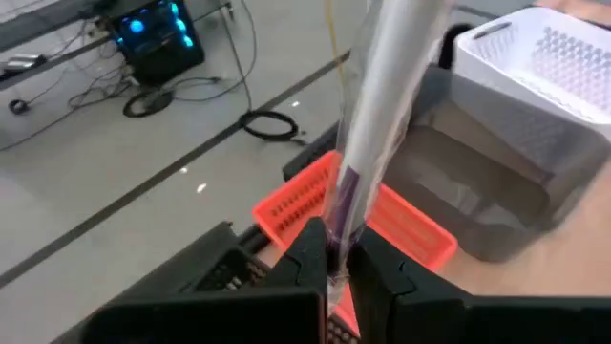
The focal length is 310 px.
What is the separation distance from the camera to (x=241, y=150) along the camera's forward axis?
160.3 cm

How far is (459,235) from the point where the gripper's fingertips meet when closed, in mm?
228

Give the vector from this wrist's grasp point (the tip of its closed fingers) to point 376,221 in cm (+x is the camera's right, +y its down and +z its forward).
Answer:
(6.2, 3.0, 21.8)

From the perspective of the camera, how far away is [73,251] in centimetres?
135.3

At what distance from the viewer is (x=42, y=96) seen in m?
2.214

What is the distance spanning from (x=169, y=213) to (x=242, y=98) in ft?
2.705

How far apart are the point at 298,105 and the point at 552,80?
1.421 m

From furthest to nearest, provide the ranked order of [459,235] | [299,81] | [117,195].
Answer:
[299,81]
[117,195]
[459,235]

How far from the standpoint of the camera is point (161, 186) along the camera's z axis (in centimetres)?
152.1

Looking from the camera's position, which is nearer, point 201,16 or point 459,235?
point 459,235

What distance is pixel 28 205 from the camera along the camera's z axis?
156.7 cm

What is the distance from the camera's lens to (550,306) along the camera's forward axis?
0.036 meters

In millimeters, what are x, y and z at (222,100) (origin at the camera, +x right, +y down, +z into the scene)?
(-522, -456, 1896)

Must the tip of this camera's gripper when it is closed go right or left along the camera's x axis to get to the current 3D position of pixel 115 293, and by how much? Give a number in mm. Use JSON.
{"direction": "left", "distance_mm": 768}

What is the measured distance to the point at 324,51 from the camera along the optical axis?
207.9 centimetres

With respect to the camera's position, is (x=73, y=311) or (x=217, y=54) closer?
(x=73, y=311)

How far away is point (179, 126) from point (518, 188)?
69.95 inches

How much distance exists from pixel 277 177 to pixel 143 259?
2.175 ft

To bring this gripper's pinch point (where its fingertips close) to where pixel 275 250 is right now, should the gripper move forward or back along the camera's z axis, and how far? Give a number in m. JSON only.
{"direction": "forward", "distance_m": 0.218}

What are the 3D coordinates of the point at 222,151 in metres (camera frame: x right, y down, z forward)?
(-0.444, -0.124, 1.616)

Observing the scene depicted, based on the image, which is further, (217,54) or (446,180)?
(217,54)

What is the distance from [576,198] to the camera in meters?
0.244

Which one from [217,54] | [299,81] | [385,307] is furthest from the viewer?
[217,54]

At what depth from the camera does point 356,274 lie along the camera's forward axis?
8.4 centimetres

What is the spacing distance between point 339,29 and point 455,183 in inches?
85.48

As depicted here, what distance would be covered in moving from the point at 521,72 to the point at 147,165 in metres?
1.661

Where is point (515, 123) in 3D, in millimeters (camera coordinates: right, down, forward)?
(220, -55, 326)
